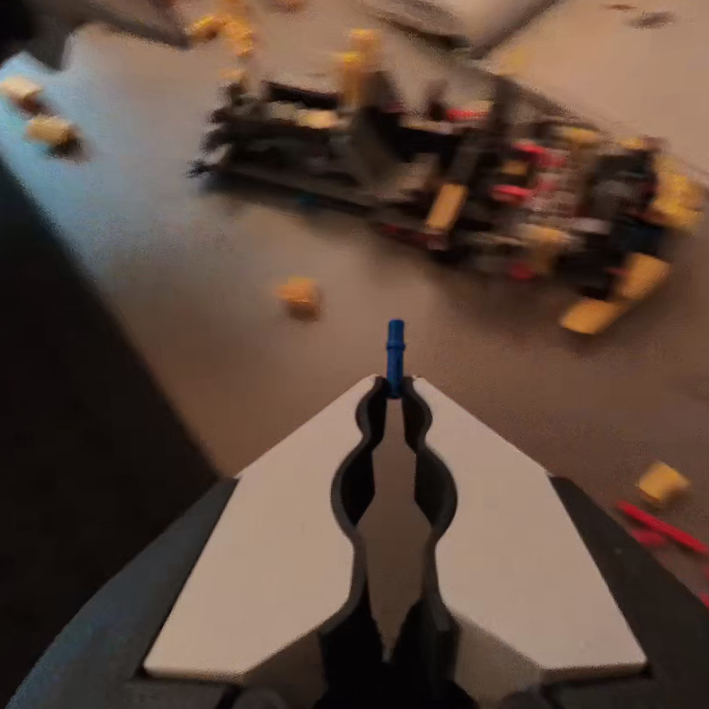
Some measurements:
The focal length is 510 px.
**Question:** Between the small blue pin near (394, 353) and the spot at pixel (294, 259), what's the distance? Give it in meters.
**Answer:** 0.130 meters

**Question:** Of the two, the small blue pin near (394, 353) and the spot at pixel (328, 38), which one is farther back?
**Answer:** the spot at pixel (328, 38)

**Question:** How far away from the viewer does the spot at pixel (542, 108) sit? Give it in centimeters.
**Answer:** 30.1 centimeters

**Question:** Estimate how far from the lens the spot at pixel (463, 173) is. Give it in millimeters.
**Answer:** 223 millimeters

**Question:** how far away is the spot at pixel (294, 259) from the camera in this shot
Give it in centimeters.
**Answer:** 26.5 centimeters

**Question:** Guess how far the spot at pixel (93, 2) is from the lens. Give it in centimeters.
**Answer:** 20.6 centimeters

